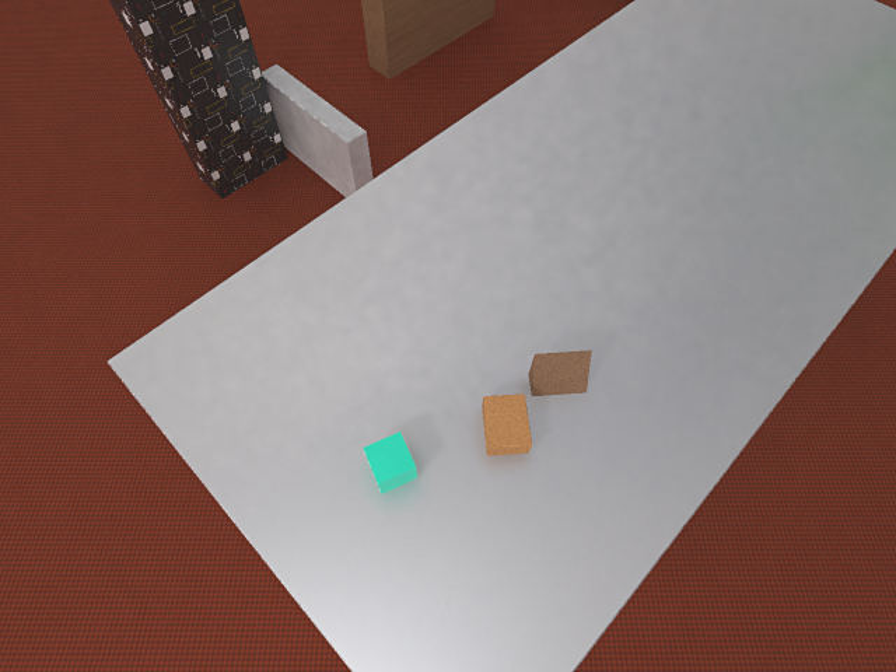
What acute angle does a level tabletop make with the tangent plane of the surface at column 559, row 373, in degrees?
61
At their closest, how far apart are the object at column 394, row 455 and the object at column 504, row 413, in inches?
3.8
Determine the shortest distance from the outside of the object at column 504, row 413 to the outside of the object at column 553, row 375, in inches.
0.8
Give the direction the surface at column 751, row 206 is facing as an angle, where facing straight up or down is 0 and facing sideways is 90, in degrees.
0
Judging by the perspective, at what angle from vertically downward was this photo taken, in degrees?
29
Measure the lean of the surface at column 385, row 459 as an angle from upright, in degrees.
90
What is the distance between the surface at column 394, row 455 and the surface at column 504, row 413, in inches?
6.1
